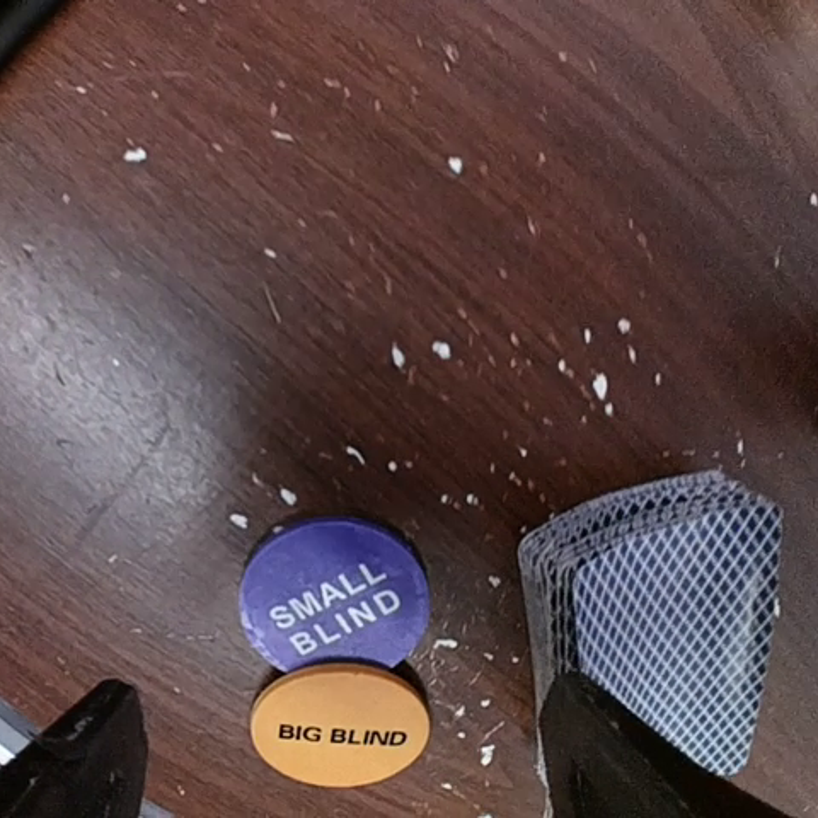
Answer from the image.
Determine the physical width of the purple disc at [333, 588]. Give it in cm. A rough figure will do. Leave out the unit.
5
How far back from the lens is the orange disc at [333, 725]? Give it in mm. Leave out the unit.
139
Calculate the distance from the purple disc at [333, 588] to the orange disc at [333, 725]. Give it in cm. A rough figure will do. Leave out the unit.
4
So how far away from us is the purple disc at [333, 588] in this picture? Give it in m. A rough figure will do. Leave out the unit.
0.13
